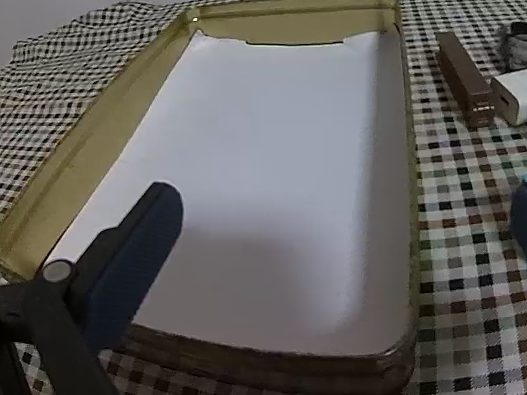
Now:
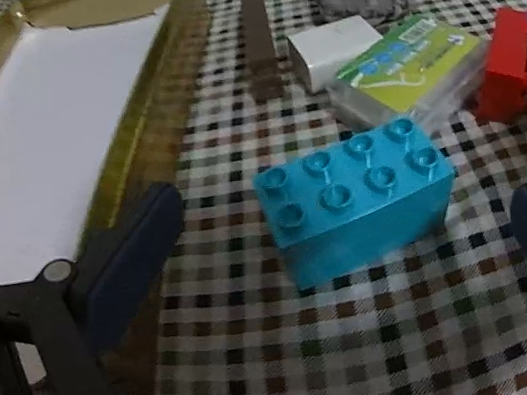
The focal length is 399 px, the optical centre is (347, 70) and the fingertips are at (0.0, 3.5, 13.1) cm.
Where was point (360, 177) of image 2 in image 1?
out of view
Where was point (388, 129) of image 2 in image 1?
out of view
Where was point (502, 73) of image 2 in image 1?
out of view
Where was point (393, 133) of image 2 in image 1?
out of view
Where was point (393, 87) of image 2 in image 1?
out of view
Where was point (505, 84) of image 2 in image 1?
out of view
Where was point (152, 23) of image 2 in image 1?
[348, 51]
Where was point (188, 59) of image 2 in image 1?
[408, 88]
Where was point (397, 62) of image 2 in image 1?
out of view
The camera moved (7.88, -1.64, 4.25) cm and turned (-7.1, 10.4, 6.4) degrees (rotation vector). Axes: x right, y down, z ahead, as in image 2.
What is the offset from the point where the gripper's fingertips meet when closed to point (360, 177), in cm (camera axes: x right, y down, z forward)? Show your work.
In image 1: out of view, so can't triangulate
Depth by eye ≈ 11.8 cm
Right of the camera = (x - centre x) * depth / focal length = (360 - 347) * 11.8 / 399 = 0.4 cm
Down from the camera = (y - centre y) * depth / focal length = (177 - 70) * 11.8 / 399 = 3.2 cm
From the fingertips = (right, down, depth) - fingertips = (0.4, 3.2, 11.8) - (0.0, 3.5, 13.1) = (0.4, -0.3, -1.3) cm
Would the fingertips close on that exact spot? yes
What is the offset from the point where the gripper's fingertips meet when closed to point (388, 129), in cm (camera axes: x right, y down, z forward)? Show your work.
In image 1: out of view, so can't triangulate
Depth by eye ≈ 12.9 cm
Right of the camera = (x - centre x) * depth / focal length = (388 - 347) * 12.9 / 399 = 1.3 cm
Down from the camera = (y - centre y) * depth / focal length = (129 - 70) * 12.9 / 399 = 1.9 cm
From the fingertips = (right, down, depth) - fingertips = (1.3, 1.9, 12.9) - (0.0, 3.5, 13.1) = (1.3, -1.6, -0.2) cm
Would the fingertips close on that exact spot? maybe
